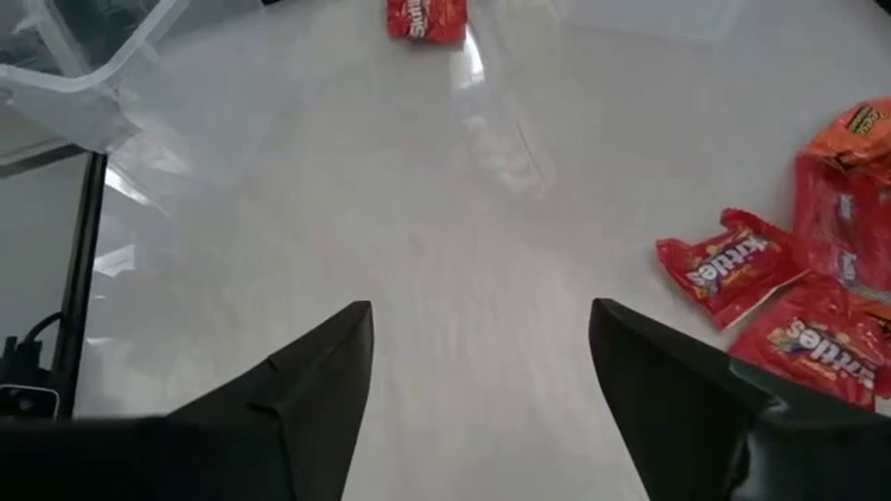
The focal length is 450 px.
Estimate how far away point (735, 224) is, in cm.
28.5
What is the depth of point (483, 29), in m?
0.448
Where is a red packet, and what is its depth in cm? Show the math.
Position in the image: (728, 270)
Opposite edges: (684, 290), (774, 227)
Size in pixels = sqrt((774 - 684)^2 + (290 - 227)^2) = 110 px
Physical size ≈ 6.6 cm
Distance = focal length * physical size / size in pixels = 450 * 6.6 / 110 = 27.0 cm
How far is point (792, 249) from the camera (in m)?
0.274
